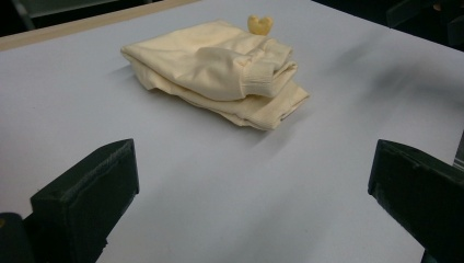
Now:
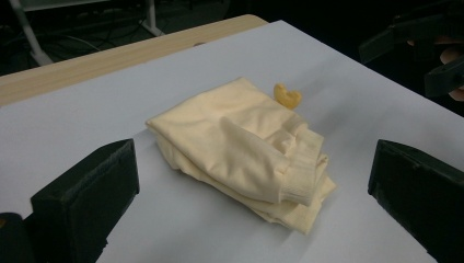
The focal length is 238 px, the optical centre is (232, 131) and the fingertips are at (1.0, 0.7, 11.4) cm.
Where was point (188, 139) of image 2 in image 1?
[160, 58]
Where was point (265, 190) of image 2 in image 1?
[227, 82]
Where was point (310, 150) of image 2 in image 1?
[277, 57]
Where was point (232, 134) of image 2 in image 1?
[202, 54]
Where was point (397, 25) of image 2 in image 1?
out of view
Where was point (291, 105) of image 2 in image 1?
[264, 32]
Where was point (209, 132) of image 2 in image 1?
[183, 58]
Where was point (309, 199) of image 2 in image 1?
[269, 86]
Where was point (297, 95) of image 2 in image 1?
[268, 20]
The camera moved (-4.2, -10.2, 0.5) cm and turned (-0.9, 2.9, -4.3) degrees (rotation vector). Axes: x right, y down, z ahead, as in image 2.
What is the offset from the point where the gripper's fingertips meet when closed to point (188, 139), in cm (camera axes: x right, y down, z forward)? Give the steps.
In image 1: (160, 58)
Lens distortion: small
Without the rotation = (160, 58) rotated by (0.9, -2.9, 4.3) degrees = (152, 47)
Disparity in y = 47 − 139 = -92 px
Pixels from centre = 47 − 131 = -84 px
Depth = (focal length × move down − pixels from centre × move ahead) / disparity = (238 × (-10.2) − (-84) × 0.5) / (-92) = (-2427.6 − (-42)) / (-92) = -2385.6 / (-92) = 25.9 cm
Right of the camera = (x − centre x) × depth / focal length = (188 − 232) × 25.9 / 238 = -4.8 cm
Down from the camera = (y − centre y) × depth / focal length = (139 − 131) × 25.9 / 238 = 0.9 cm
From the fingertips = (right, down, depth) − fingertips = (-4.8, 0.9, 25.9) − (1.0, 0.7, 11.4) = (-5.8, 0.2, 14.5) cm
Between the fingers? no
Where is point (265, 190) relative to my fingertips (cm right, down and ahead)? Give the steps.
In image 1: (227, 82)
Lens distortion: small
Without the rotation = (227, 82) rotated by (0.9, -2.9, 4.3) degrees = (219, 77)
Disparity in y = 77 − 190 = -113 px
Pixels from centre = 77 − 131 = -54 px
Depth = (focal length × move down − pixels from centre × move ahead) / disparity = (238 × (-10.2) − (-54) × 0.5) / (-113) = (-2427.6 − (-27)) / (-113) = -2400.6 / (-113) = 21.2 cm
Right of the camera = (x − centre x) × depth / focal length = (265 − 232) × 21.2 / 238 = 2.9 cm
Down from the camera = (y − centre y) × depth / focal length = (190 − 131) × 21.2 / 238 = 5.3 cm
From the fingertips = (right, down, depth) − fingertips = (2.9, 5.3, 21.2) − (1.0, 0.7, 11.4) = (1.9, 4.6, 9.8) cm
Between the fingers? no
